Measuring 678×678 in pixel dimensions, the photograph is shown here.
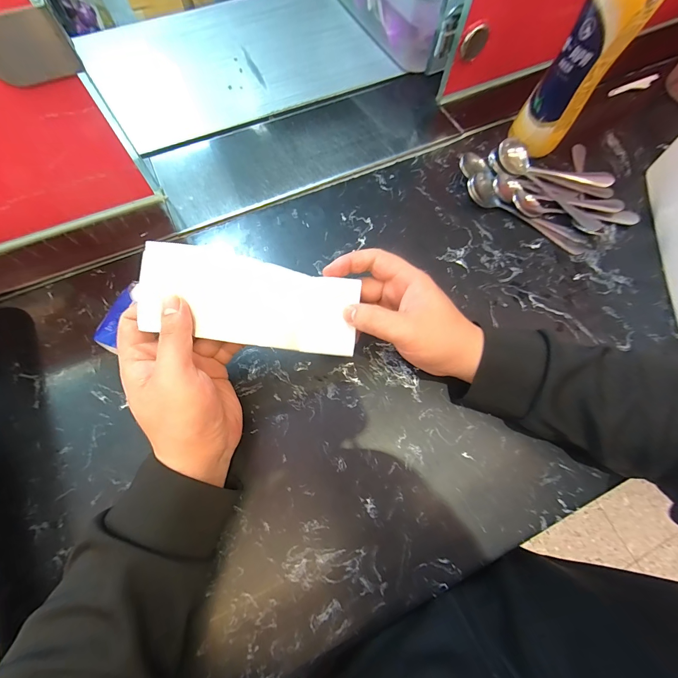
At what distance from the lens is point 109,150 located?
0.334 meters

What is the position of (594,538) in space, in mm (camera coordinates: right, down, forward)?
(1032, 806, 1296)

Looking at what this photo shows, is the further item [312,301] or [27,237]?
[27,237]

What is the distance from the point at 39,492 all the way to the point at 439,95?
26.31 inches

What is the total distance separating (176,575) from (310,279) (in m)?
0.250

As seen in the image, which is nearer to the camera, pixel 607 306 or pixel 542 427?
pixel 542 427

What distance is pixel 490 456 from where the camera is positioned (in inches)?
12.49

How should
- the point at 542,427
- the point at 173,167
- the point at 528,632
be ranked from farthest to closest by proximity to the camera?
the point at 173,167, the point at 542,427, the point at 528,632

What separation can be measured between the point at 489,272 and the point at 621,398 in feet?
0.613

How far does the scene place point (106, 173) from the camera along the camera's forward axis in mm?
355

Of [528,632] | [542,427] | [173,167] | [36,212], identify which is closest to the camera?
[528,632]

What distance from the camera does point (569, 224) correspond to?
0.413m

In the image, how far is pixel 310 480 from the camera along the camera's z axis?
0.305 meters

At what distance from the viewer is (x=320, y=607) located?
27.1 centimetres

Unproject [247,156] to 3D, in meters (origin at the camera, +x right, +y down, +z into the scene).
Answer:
(-0.121, -0.241, 0.430)

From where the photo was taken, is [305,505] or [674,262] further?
[674,262]

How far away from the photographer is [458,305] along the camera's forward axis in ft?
1.237

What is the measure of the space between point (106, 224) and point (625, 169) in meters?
0.691

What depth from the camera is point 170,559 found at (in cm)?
22.3

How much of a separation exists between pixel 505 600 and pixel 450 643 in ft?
0.179

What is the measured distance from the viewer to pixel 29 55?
251mm

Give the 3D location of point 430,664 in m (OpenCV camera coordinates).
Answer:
(0.064, 0.227, 0.221)

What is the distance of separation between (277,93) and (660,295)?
56.9 centimetres
